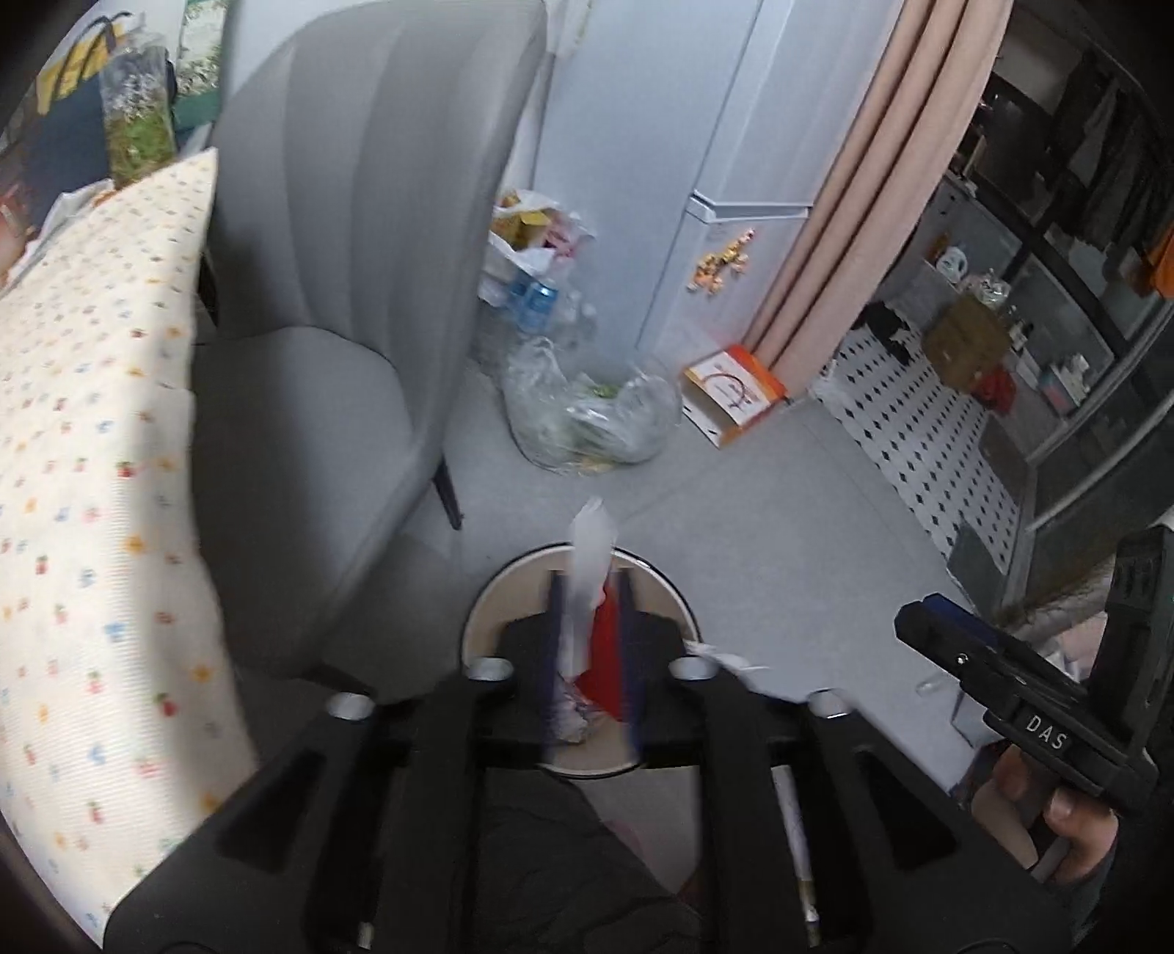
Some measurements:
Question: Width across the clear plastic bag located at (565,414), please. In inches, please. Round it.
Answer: 10

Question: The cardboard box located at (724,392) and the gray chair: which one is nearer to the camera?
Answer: gray chair

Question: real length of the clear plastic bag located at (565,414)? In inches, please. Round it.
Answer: 14

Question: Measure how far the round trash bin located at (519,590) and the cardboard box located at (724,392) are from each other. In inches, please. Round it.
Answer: 33

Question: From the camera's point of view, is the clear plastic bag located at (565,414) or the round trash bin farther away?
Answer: clear plastic bag

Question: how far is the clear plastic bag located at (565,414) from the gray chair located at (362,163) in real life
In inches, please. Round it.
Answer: 24

